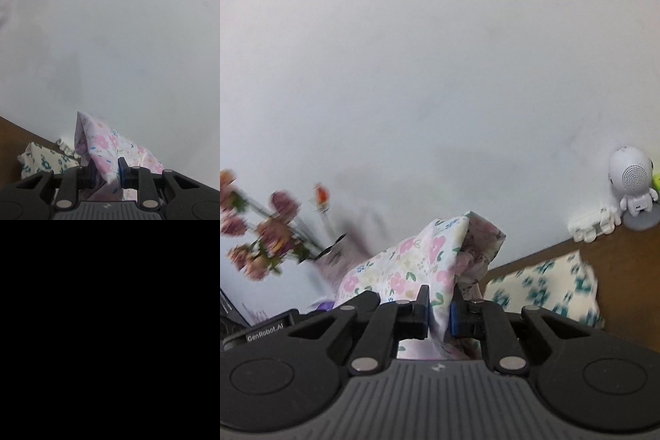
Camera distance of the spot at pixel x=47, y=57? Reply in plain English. The estimated depth of the spot at pixel x=47, y=57 from the camera is 14.6 in.
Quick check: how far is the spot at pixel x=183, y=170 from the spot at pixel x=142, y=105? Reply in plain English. The direct distance between the spot at pixel x=183, y=170 and the spot at pixel x=142, y=105 works out to 46.4 in.
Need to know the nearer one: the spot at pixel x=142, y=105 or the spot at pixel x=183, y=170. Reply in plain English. Measured from the camera, the closer of the spot at pixel x=142, y=105 and the spot at pixel x=183, y=170 is the spot at pixel x=142, y=105.
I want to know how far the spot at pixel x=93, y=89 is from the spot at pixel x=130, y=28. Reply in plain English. The distance of the spot at pixel x=93, y=89 from the spot at pixel x=130, y=28 is about 9.4 in.
